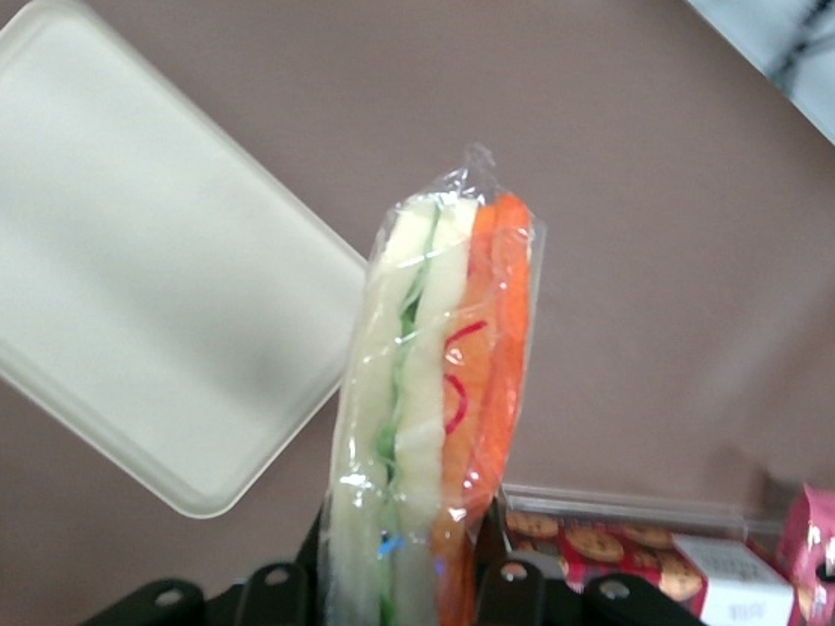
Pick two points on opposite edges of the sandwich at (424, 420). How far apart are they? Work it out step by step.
Physical span: about 3.9 cm
Edges: (340, 402), (512, 439)
Span in the image = sqrt((512 - 340)^2 + (439 - 402)^2) = 176 px
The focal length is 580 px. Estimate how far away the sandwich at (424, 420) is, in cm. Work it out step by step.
Depth = focal length * physical span / span in the image = 580 * 3.9 / 176 = 12.9 cm
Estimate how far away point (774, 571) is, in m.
0.485
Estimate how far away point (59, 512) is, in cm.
48.8
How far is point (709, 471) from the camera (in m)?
0.557
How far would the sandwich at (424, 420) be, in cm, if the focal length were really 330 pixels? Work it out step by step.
Depth = focal length * physical span / span in the image = 330 * 3.9 / 176 = 7.3 cm
